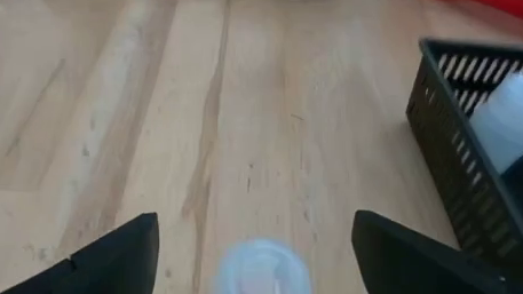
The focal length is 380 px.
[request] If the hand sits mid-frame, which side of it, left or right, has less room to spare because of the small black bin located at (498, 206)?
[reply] right
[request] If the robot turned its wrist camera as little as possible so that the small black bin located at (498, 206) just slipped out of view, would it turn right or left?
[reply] left
